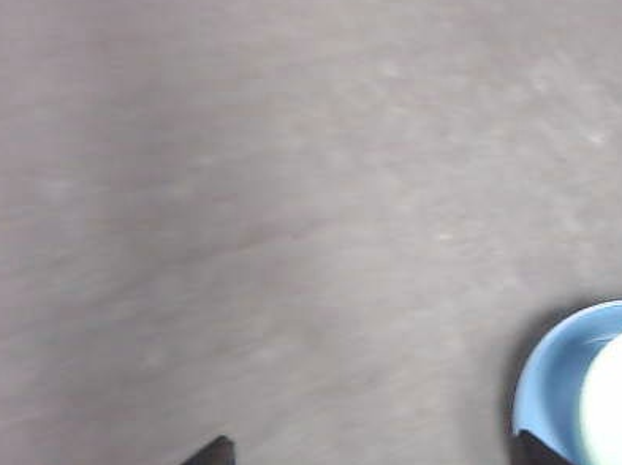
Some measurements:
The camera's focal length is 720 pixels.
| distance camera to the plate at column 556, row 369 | 468 mm |
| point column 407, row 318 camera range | 491 mm |
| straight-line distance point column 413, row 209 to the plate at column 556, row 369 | 155 mm |
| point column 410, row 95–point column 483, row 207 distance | 112 mm |
